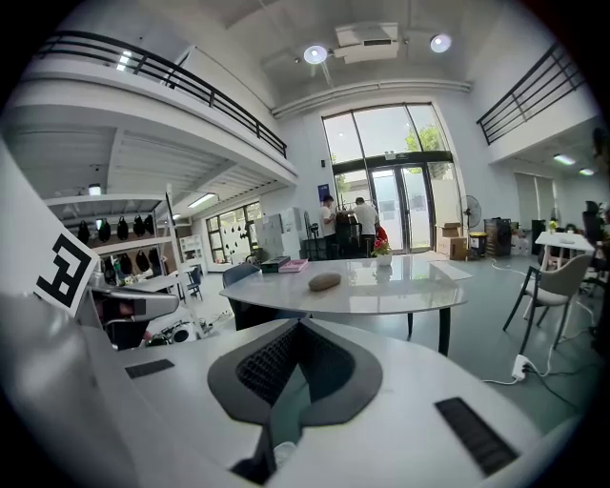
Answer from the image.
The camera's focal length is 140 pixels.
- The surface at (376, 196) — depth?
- 3.54 m
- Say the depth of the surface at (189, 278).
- 3.00 m
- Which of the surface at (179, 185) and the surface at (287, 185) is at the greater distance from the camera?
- the surface at (287, 185)
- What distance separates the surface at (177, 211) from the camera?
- 3.91 m
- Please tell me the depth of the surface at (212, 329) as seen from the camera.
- 1.77 m
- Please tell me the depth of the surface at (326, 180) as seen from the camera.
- 3.60 m
